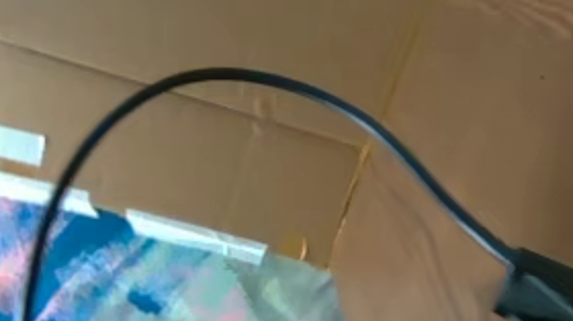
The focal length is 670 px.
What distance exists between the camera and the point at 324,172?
41.67 inches

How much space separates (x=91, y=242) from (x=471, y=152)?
68.1cm

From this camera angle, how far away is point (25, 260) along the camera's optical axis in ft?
3.58

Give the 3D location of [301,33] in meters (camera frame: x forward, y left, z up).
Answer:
(0.978, -0.023, 0.185)

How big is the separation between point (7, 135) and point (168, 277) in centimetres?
34.1

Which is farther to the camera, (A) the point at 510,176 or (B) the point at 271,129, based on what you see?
(B) the point at 271,129

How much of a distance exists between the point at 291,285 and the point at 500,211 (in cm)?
62.1

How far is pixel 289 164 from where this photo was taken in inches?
41.44

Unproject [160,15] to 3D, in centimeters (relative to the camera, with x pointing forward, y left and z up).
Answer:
(96.4, 17.9, 20.7)

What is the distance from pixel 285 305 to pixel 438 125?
508mm

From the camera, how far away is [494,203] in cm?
58.0

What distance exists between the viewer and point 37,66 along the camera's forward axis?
0.99m

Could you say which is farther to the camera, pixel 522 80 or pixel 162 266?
pixel 162 266

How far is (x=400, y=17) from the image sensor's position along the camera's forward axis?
3.201 feet

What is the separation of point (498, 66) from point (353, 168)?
16.85 inches

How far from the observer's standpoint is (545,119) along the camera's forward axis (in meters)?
0.53

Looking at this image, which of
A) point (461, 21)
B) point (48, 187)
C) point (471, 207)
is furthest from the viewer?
point (48, 187)

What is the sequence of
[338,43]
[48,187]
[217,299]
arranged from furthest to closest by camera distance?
[217,299]
[48,187]
[338,43]

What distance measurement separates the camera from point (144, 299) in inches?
44.53

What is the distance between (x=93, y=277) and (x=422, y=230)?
24.46 inches

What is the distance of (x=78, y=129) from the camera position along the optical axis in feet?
3.34

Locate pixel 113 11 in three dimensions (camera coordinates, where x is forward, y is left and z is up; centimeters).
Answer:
(96.0, 24.6, 21.2)

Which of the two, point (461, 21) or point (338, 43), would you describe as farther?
point (338, 43)
